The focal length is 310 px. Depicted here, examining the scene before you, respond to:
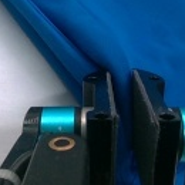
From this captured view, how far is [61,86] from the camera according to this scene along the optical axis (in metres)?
0.109

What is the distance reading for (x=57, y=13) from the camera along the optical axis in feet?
0.374

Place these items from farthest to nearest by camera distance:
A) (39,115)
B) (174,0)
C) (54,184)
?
(174,0) > (39,115) > (54,184)

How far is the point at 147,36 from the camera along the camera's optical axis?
0.140 meters

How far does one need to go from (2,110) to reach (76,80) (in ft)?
0.092

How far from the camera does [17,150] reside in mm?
77

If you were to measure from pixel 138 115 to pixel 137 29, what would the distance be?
0.189 ft

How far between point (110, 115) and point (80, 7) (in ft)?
0.177

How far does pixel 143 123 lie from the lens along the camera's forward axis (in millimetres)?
88

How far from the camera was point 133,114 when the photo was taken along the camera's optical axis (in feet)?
0.336

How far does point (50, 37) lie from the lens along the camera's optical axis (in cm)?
10.7

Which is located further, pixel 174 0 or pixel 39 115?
pixel 174 0

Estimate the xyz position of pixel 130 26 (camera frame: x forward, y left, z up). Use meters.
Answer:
(0.137, -0.017, 0.029)

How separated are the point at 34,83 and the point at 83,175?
63 mm

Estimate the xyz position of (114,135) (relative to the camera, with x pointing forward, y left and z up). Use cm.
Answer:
(8.0, -0.6, -1.1)

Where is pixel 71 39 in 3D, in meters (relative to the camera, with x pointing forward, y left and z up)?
(0.111, 0.007, 0.019)

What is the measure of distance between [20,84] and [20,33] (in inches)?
0.76

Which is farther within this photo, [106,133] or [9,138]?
[9,138]

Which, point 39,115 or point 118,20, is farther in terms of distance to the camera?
point 118,20

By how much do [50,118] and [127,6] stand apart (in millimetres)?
83

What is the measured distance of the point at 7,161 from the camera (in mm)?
74

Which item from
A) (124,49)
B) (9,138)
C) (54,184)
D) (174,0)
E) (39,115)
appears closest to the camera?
(54,184)

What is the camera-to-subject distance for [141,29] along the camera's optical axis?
5.52 inches
